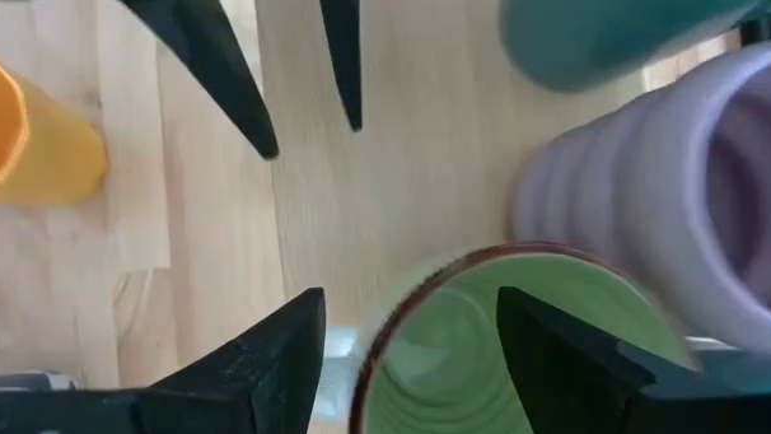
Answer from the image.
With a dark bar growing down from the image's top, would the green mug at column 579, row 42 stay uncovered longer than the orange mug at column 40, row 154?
no
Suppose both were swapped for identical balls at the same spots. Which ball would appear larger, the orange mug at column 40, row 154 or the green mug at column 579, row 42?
the green mug
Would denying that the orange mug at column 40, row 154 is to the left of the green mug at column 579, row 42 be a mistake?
yes
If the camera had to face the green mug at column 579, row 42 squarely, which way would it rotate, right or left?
right
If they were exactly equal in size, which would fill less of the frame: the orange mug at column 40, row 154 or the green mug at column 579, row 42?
the orange mug
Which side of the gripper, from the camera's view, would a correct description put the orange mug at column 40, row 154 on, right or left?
left
